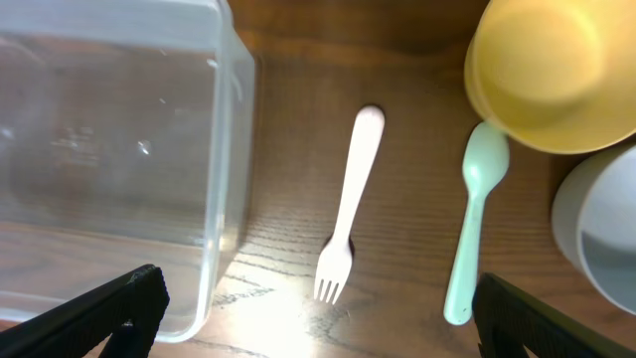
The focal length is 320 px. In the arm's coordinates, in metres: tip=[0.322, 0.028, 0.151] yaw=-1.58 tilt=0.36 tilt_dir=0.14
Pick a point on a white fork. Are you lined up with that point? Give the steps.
White fork: pixel (336, 258)
Spot straight below the gripper: (326, 206)
Gap right in the image ≈ 0.008 m
Gap up in the image ≈ -0.039 m
Image right, in the arm's axes = (cos(yaw), sin(yaw)) = (cos(-1.58), sin(-1.58)) = (-0.009, -1.000)
Image up, in the arm's axes = (-sin(yaw), cos(yaw)) = (1.000, -0.009)
Move = gap right × image right + gap up × image up = 0.008 × (-0.009, -1.000) + (-0.039) × (1.000, -0.009) = (-0.039, -0.008) m
Target = tip + move = (0.322, 0.028) + (-0.039, -0.008) = (0.283, 0.020) m
Length of the move = √((-0.039)² + (-0.008)²) = 0.040 m
Lined up (within 0.02 m)? 0.040 ≥ 0.02, so no
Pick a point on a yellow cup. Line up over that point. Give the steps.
Yellow cup: pixel (551, 69)
Spot straight below the gripper: (326, 206)
Gap right in the image ≈ 0.162 m
Gap up in the image ≈ 0.104 m
Image right, in the arm's axes = (cos(yaw), sin(yaw)) = (cos(-1.58), sin(-1.58)) = (-0.009, -1.000)
Image up, in the arm's axes = (-sin(yaw), cos(yaw)) = (1.000, -0.009)
Move = gap right × image right + gap up × image up = 0.162 × (-0.009, -1.000) + 0.104 × (1.000, -0.009) = (0.103, -0.163) m
Target = tip + move = (0.322, 0.028) + (0.103, -0.163) = (0.425, -0.135) m
Length of the move = √(0.103² + (-0.163)²) = 0.193 m
Lined up already (within 0.02 m)? 0.193 ≥ 0.02, so no
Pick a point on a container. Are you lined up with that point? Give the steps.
Container: pixel (126, 71)
Spot straight below the gripper: (326, 206)
Gap right in the image ≈ -0.158 m
Gap up in the image ≈ 0.105 m
Image right, in the arm's axes = (cos(yaw), sin(yaw)) = (cos(-1.58), sin(-1.58)) = (-0.009, -1.000)
Image up, in the arm's axes = (-sin(yaw), cos(yaw)) = (1.000, -0.009)
Move = gap right × image right + gap up × image up = -0.158 × (-0.009, -1.000) + 0.105 × (1.000, -0.009) = (0.106, 0.157) m
Target = tip + move = (0.322, 0.028) + (0.106, 0.157) = (0.428, 0.185) m
Length of the move = √(0.106² + 0.157²) = 0.189 m
Lined up (within 0.02 m)? 0.189 ≥ 0.02, so no
